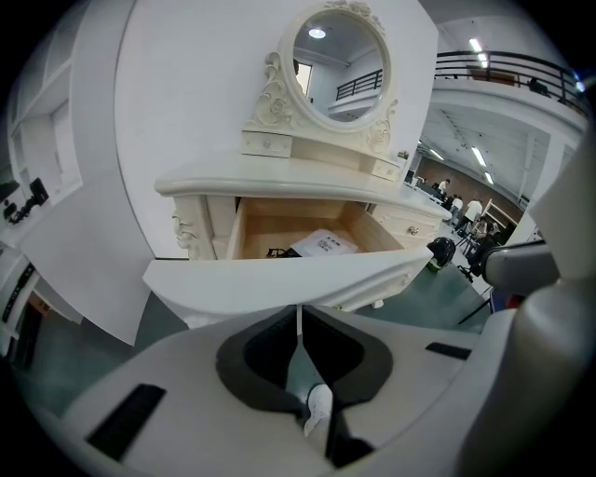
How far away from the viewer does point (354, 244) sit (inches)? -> 13.6 inches.
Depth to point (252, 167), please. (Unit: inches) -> 11.0 inches.
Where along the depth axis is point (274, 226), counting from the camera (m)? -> 0.348 meters.
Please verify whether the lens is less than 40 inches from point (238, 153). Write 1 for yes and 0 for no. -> 1
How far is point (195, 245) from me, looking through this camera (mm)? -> 280 millimeters.
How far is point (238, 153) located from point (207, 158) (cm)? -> 14.8 centimeters.
